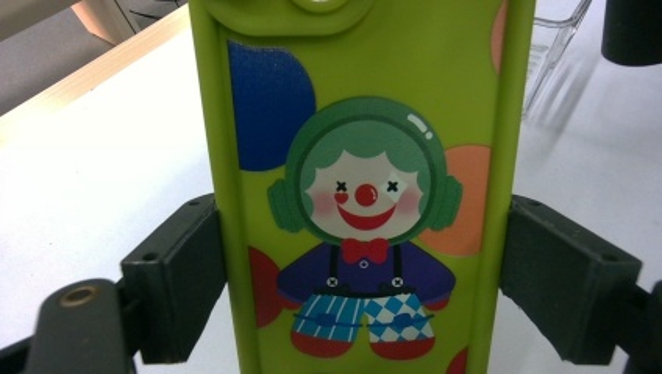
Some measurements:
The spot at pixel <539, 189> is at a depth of 22.0 cm.
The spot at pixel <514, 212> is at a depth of 8.2 cm.
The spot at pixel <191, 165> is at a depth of 26.3 cm.
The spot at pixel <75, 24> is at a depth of 179.7 cm.
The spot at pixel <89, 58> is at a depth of 157.8 cm.
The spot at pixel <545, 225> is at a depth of 7.3 cm.
